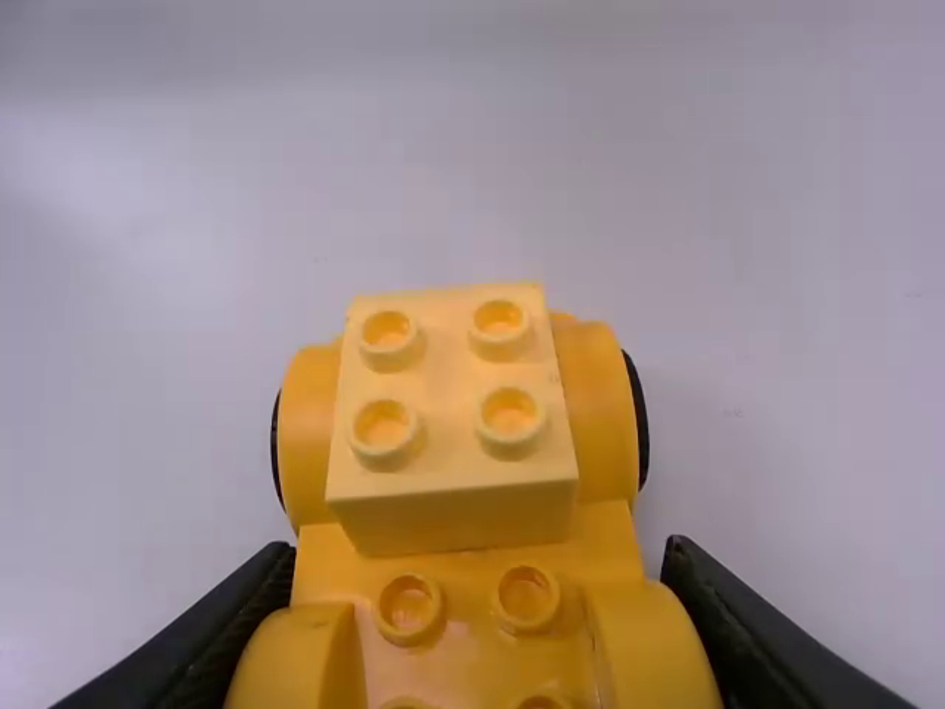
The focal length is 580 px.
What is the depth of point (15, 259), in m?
0.173
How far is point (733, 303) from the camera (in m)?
0.137
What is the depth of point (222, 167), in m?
0.193
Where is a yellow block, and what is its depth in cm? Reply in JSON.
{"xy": [454, 446], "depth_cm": 7.3}
